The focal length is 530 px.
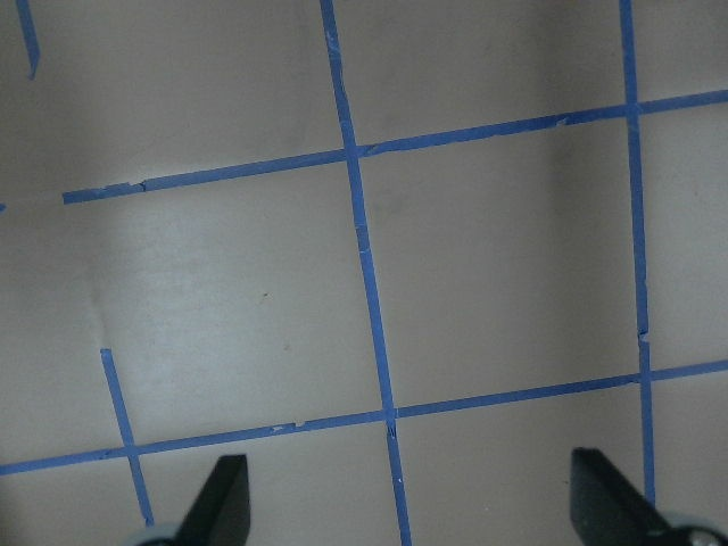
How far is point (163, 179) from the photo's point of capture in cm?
45.0

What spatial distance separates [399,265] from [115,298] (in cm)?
25.5

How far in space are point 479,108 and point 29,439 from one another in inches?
20.09

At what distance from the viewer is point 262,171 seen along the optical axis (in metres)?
0.450

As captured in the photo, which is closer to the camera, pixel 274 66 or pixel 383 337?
pixel 274 66

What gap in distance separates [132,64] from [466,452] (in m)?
0.451

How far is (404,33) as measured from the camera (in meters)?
0.428

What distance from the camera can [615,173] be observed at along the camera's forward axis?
45.1 cm

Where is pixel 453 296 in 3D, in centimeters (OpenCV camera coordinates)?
(7.8, 2.1, 47.2)

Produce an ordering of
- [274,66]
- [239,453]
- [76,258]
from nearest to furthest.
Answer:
[274,66] < [76,258] < [239,453]

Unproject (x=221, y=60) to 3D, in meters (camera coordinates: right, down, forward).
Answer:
(-0.118, -0.173, 0.432)

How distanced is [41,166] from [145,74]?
12.0 centimetres

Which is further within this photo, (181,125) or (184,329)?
(184,329)

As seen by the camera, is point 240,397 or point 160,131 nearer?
point 160,131

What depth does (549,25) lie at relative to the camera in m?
0.427

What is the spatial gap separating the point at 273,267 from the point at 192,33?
0.202 metres

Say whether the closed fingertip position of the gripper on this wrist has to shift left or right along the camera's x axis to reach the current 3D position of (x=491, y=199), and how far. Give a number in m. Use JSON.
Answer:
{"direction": "right", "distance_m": 0.096}

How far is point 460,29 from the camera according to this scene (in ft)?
1.403

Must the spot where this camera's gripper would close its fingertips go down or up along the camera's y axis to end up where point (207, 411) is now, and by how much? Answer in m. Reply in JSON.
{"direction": "down", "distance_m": 0.071}

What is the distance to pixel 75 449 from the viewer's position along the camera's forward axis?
0.500m

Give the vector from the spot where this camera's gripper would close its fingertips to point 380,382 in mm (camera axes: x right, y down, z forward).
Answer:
(1, 44, 328)

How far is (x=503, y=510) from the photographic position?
0.515m

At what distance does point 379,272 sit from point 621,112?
9.60 inches

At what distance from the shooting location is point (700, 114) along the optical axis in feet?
1.450

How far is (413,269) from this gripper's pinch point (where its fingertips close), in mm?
314

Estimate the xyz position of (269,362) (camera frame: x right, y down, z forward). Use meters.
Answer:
(-0.089, 0.082, 0.483)

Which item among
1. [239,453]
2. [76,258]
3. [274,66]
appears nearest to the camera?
[274,66]
